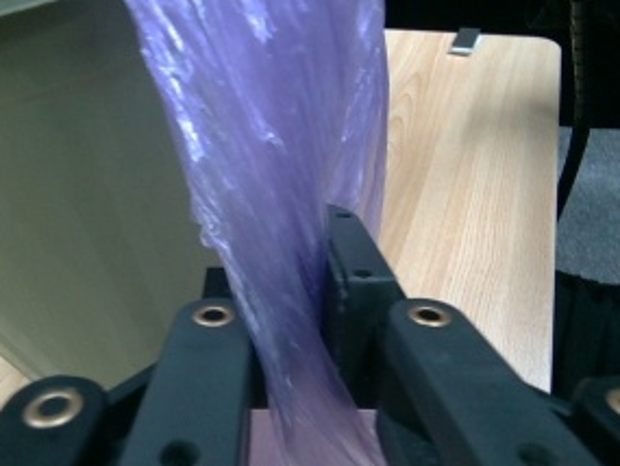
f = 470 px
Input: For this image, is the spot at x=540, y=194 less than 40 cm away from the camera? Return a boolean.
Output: True
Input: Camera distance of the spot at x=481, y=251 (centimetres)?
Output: 29.6 cm.
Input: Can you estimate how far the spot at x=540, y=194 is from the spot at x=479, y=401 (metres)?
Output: 0.307 m.
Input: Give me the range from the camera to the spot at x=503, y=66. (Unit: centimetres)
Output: 46.3 cm.
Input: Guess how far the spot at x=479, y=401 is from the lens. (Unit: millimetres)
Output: 58 mm.
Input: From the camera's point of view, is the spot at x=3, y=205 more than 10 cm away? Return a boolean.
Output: True
